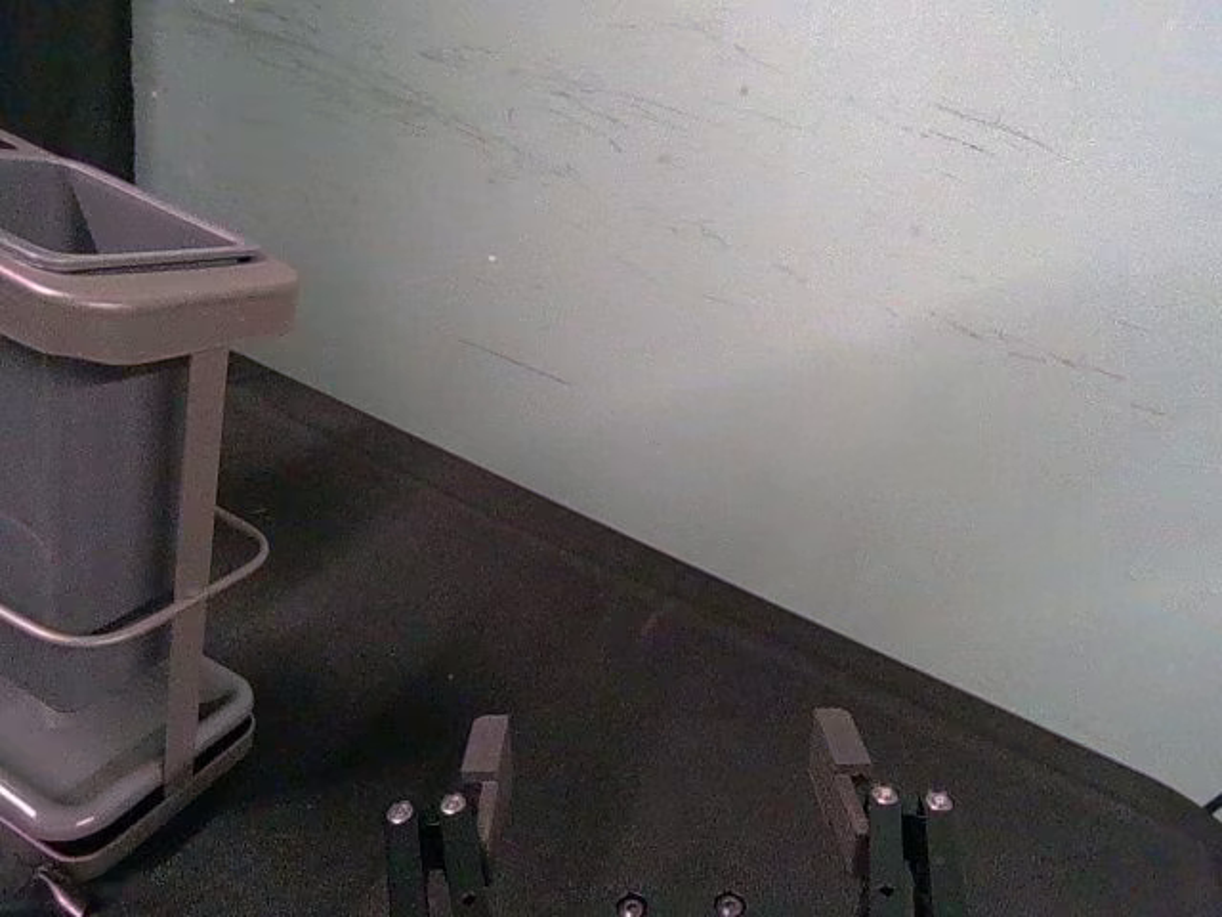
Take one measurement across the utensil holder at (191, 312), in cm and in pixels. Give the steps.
Actual span: about 17.2 cm
Edge pixels: (148, 195), (148, 837)
Span in pixels = 837 - 195 = 642 px
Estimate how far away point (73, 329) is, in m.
0.129
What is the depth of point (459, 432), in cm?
81.5
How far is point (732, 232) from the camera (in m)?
0.655
